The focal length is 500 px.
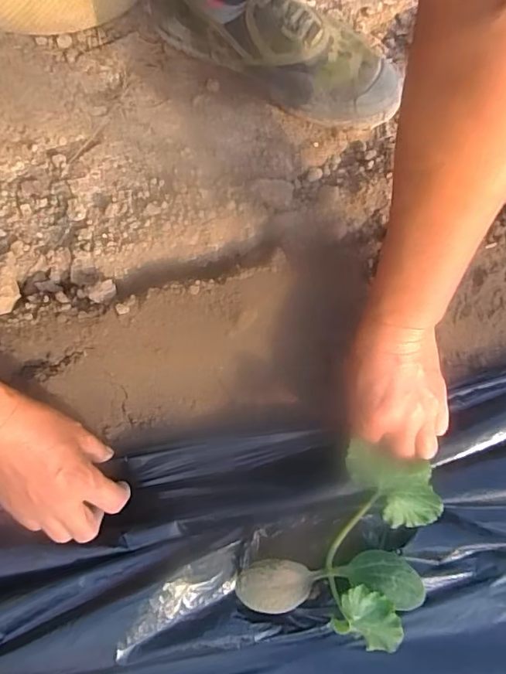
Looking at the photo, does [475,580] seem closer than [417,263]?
No

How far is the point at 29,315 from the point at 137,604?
0.249 metres

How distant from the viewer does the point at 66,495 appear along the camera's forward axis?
38.0 centimetres

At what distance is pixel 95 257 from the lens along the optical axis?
0.433m

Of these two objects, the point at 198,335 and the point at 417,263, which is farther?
the point at 198,335

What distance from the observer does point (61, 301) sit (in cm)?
42.5

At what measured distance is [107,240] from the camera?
0.438m

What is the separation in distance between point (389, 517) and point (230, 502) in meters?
0.145

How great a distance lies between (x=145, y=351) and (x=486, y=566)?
0.336 meters

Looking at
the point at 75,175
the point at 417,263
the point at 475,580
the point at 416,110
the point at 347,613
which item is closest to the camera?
the point at 416,110

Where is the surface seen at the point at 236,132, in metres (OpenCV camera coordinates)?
(-0.016, -0.191, 0.467)

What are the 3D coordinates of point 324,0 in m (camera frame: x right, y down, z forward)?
(0.075, -0.354, 0.525)

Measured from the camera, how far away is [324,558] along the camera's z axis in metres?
0.405

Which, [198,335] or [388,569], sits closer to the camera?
[388,569]

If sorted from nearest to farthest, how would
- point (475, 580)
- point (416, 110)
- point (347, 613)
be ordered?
point (416, 110) < point (347, 613) < point (475, 580)

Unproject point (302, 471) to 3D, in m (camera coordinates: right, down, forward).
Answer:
(0.044, 0.120, 0.445)

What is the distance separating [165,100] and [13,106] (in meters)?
0.150

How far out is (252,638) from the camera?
38.5 centimetres

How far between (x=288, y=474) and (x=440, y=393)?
0.494 ft

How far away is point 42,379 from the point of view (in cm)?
42.3

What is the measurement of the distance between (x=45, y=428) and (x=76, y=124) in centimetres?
28.9

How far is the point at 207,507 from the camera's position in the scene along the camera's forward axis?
1.467 ft

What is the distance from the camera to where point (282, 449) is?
1.497 ft
